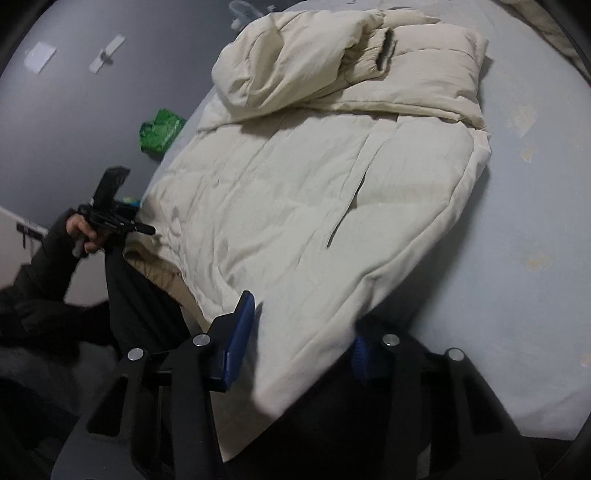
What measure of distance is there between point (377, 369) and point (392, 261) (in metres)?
0.05

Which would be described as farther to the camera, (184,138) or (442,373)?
(184,138)

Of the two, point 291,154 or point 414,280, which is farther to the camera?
point 291,154

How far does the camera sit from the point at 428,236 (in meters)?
0.10

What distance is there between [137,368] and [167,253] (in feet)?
1.05

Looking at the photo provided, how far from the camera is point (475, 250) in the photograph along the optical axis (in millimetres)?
139

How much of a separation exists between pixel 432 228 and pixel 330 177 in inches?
5.33

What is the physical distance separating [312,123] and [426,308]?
0.838 feet

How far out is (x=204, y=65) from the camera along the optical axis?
135.0 centimetres

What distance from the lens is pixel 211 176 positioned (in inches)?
13.29

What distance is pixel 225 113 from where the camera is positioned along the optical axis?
0.42 metres

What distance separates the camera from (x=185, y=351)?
2.86 inches

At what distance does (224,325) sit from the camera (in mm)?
96

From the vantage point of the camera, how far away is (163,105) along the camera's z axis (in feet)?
4.19

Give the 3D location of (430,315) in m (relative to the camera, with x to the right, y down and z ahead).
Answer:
(0.105, 0.057, 0.149)

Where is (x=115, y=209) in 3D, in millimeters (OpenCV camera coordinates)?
(-319, -57, 308)

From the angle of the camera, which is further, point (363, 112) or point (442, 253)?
point (363, 112)

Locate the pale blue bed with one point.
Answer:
[517,259]
